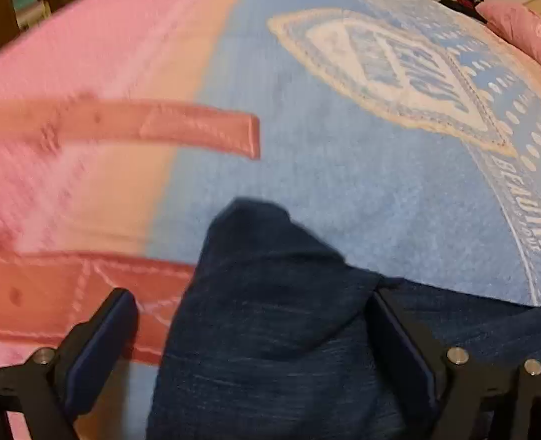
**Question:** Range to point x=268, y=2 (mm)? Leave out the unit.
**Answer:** 382

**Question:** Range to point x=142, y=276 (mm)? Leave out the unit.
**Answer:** 120

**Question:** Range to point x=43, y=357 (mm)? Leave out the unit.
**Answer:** 62

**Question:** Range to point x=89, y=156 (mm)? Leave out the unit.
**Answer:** 148

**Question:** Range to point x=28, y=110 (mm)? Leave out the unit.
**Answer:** 159

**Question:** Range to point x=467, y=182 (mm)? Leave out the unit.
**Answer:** 212

